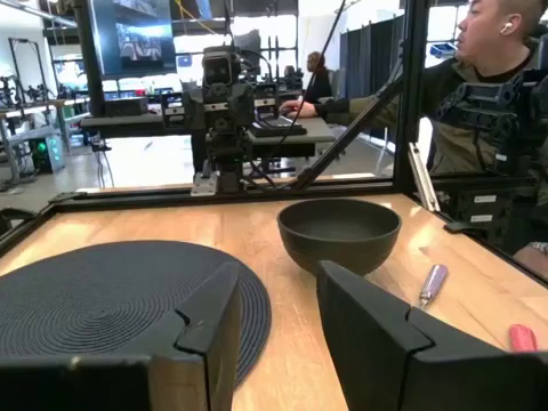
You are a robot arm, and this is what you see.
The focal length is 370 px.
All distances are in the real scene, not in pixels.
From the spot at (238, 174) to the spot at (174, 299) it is 381 mm.
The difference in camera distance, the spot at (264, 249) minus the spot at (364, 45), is -3785 mm.
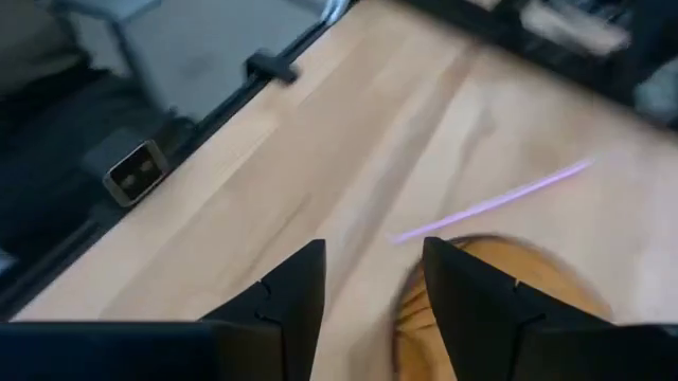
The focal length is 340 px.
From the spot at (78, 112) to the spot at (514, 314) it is 597 mm.
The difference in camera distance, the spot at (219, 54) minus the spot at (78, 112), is 970 mm.
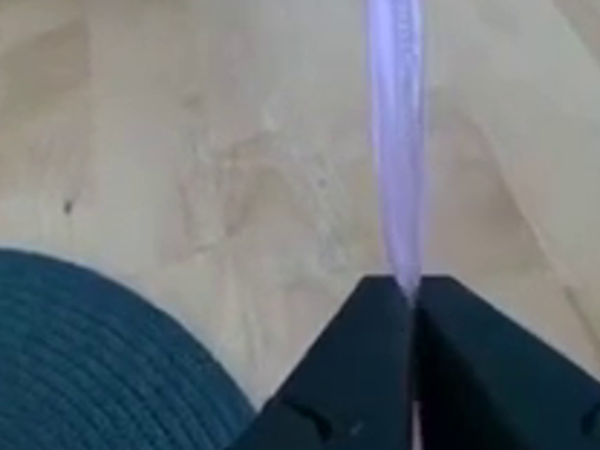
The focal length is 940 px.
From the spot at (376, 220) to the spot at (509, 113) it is 59 mm.
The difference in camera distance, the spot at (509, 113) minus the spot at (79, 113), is -74 mm.
